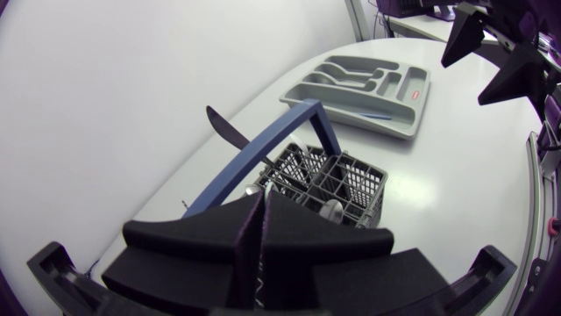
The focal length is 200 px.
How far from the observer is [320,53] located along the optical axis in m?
0.95

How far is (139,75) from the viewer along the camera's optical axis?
0.47m

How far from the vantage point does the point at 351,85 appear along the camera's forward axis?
0.51 metres

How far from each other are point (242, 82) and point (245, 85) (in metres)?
0.02

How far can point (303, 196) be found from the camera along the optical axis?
200mm

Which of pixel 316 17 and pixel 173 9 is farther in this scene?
pixel 316 17

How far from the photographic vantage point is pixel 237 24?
62.5 centimetres

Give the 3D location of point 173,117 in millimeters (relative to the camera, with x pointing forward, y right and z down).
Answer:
(575, -313, -83)

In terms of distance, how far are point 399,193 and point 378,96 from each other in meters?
0.23

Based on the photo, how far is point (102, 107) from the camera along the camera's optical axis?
40.9 cm

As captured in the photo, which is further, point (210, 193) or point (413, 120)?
point (413, 120)

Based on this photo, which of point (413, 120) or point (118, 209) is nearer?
point (413, 120)

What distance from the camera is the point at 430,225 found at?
0.683 feet

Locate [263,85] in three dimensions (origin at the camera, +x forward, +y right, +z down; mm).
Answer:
(775, -36, -231)

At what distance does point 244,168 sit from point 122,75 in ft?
1.79

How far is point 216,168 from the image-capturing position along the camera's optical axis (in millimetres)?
521

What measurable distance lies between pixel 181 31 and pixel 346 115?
54.3 cm
